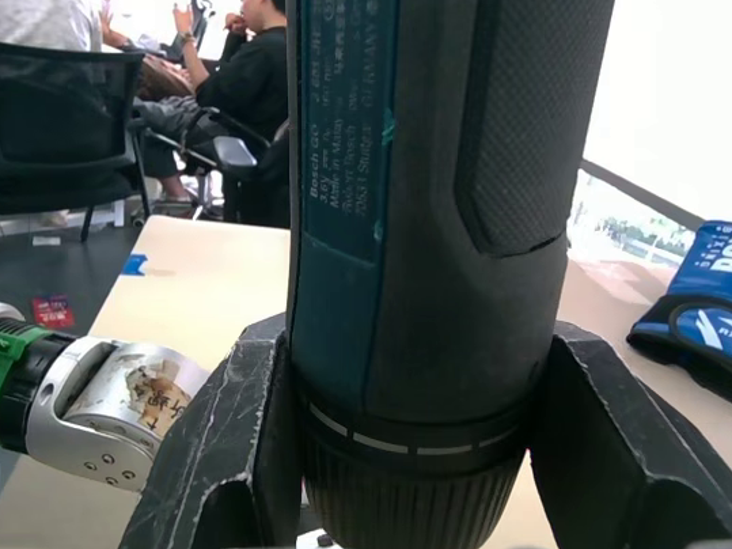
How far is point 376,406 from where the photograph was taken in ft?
0.22

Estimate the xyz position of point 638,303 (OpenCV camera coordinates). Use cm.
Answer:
(33.1, 3.6, 64.0)

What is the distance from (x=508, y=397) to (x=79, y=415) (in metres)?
0.22

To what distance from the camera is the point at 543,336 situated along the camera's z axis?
7.0 cm

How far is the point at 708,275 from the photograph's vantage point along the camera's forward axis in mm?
579

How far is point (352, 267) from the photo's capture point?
2.44 inches

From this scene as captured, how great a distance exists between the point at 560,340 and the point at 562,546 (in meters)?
0.03

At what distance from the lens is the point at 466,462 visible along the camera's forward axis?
7.3 cm

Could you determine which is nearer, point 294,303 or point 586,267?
point 294,303

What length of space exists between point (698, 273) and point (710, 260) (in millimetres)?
26

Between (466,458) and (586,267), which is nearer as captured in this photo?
(466,458)

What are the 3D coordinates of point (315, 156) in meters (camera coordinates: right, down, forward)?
(-0.006, -0.013, 0.061)

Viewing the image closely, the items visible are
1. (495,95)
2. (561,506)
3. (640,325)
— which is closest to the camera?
(495,95)

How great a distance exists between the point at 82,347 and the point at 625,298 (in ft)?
1.97

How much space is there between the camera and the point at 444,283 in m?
0.06

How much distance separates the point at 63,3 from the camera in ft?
4.30

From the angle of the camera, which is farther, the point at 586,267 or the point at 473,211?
the point at 586,267

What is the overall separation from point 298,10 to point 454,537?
7.6 cm

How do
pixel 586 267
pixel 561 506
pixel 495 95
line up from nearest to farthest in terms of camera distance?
pixel 495 95
pixel 561 506
pixel 586 267

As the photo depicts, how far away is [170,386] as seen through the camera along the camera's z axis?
24.6 cm

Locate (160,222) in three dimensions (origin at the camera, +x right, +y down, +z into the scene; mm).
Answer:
(-230, -59, 606)

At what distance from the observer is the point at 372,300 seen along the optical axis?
0.204ft
